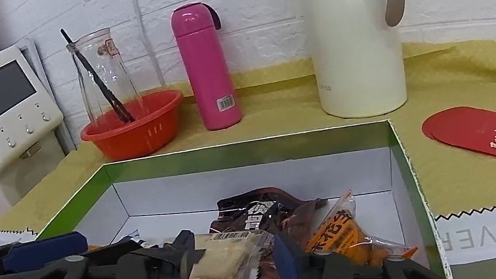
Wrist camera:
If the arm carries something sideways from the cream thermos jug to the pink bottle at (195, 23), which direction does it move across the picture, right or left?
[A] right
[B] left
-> [B] left
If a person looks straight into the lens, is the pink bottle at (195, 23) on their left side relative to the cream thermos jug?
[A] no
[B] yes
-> [A] no
